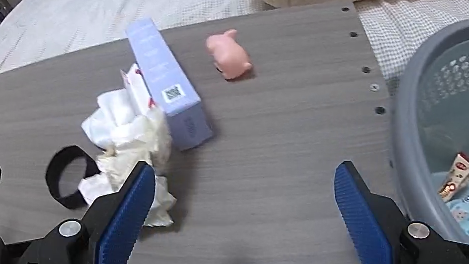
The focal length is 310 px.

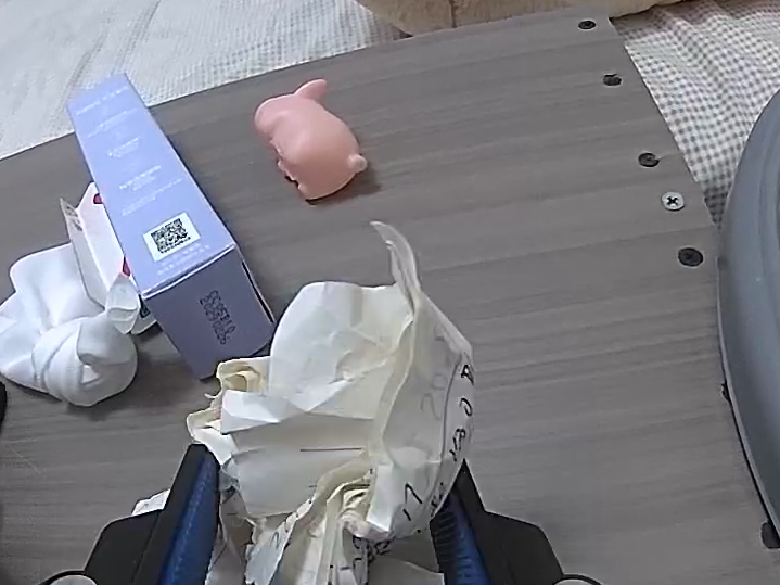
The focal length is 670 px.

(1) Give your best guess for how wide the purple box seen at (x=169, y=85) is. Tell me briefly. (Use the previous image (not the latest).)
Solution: Probably around 3 centimetres.
